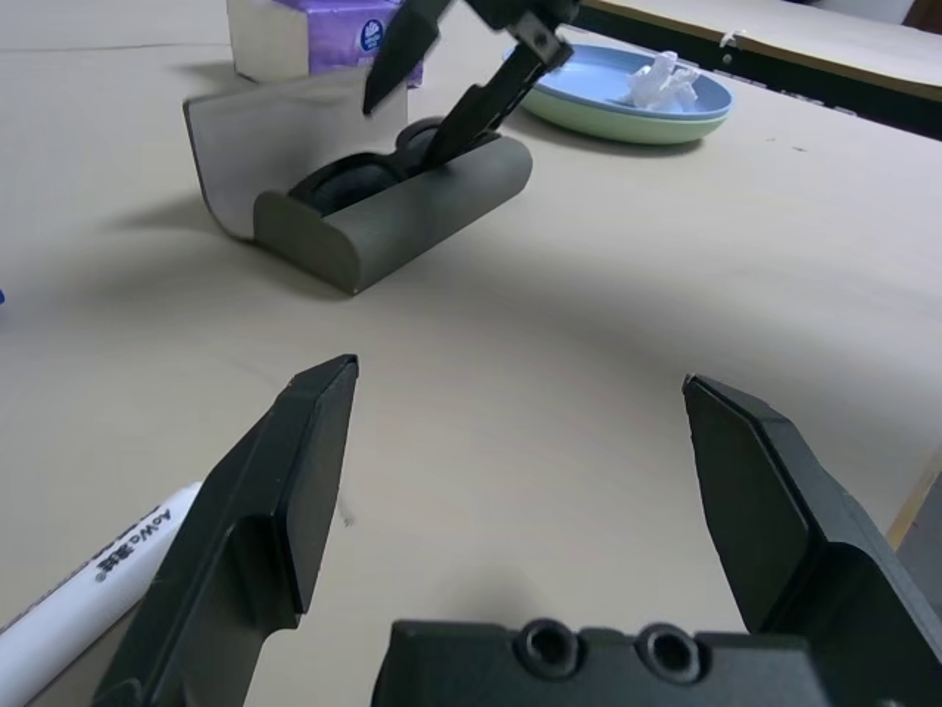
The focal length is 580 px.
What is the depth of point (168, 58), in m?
0.46
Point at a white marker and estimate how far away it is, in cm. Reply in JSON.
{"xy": [53, 632], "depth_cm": 11.7}
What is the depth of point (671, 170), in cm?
41.5
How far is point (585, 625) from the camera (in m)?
0.14
